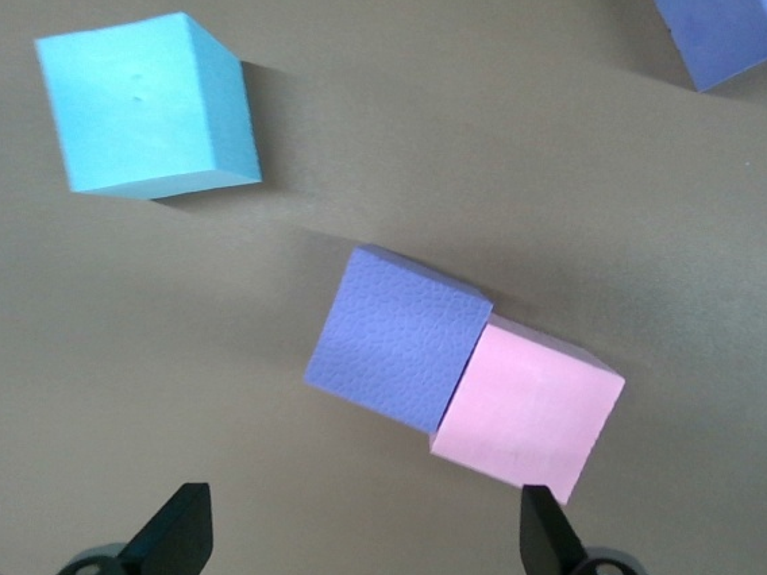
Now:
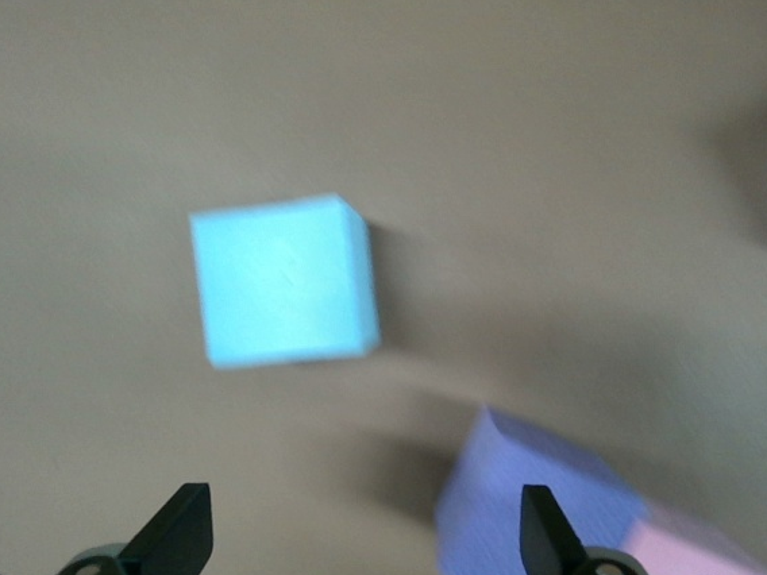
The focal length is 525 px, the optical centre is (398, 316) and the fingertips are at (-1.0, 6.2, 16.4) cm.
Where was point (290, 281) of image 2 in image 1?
[141, 101]
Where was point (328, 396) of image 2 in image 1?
[215, 239]
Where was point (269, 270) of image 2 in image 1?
[119, 91]
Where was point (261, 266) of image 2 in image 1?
[110, 86]
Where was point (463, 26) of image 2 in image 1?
out of view
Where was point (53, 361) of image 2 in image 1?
out of view
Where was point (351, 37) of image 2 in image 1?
out of view
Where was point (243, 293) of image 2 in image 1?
[96, 116]
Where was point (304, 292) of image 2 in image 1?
[156, 111]
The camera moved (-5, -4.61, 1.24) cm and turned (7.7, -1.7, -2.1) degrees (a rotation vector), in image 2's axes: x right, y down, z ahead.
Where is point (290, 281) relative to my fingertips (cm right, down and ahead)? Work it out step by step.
In image 1: (141, 101)
Lens distortion: small
Corrected for the turn = (141, 101) rotated by (-7.7, 1.7, 2.1) degrees = (177, 173)
Parallax in x = 177 - 290 = -113 px
Pixels from centre = 177 - 398 = -221 px
Depth = (focal length · move right - pixels from centre · move ahead) / parallax = (525 · (-5) - (-221) · 1.24) / (-113) = (-2625 - (-274.04)) / (-113) = -2350.96 / (-113) = 20.8 cm
Right of the camera = (x - centre x) · depth / focal length = (290 - 398) · 20.8 / 525 = -4.3 cm
Down from the camera = (y - centre y) · depth / focal length = (281 - 316) · 20.8 / 525 = -1.4 cm
From the fingertips = (right, down, depth) - fingertips = (-4.3, -1.4, 20.8) - (-1.0, 6.2, 16.4) = (-3.3, -7.6, 4.4) cm
Between the fingers? no
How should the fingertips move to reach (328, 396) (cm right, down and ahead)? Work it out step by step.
In image 1: (215, 239)
Lens distortion: small
Corrected for the turn = (215, 239) rotated by (-7.7, 1.7, 2.1) degrees = (236, 304)
Parallax in x = 236 - 328 = -92 px
Pixels from centre = 236 - 398 = -162 px
Depth = (focal length · move right - pixels from centre · move ahead) / parallax = (525 · (-5) - (-162) · 1.24) / (-92) = (-2625 - (-200.88)) / (-92) = -2424.12 / (-92) = 26.3 cm
Right of the camera = (x - centre x) · depth / focal length = (328 - 398) · 26.3 / 525 = -3.5 cm
Down from the camera = (y - centre y) · depth / focal length = (396 - 316) · 26.3 / 525 = 4.0 cm
From the fingertips = (right, down, depth) - fingertips = (-3.5, 4.0, 26.3) - (-1.0, 6.2, 16.4) = (-2.5, -2.2, 9.9) cm
Between the fingers? no
